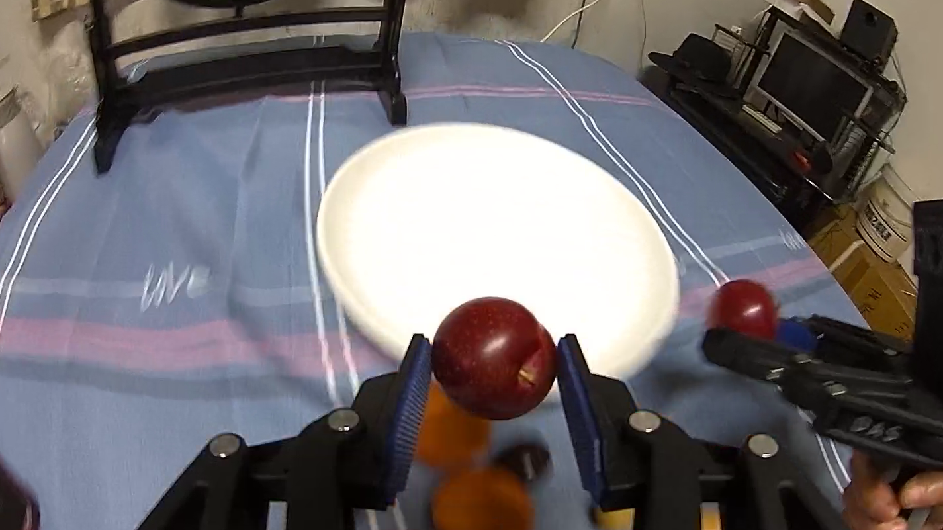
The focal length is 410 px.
Operator: Suppose the monitor and the dark red apple were shifted, keeping their distances from the camera, so it looked straight through both. Which would be at the back, the monitor or the dark red apple?
Robot: the monitor
Operator: To push the monitor off the nearer of the photo's left and right edges, which side of it do I poke, left or right?
Robot: left
Operator: First claim: the dark red apple is not nearer the camera than the monitor. Second claim: the monitor is not nearer the camera than the dark red apple. Which is mistaken, the first claim or the second claim?
Robot: the first claim
Operator: Suppose the picture is shown in a mirror. Does the monitor then appear on the left?
Robot: yes
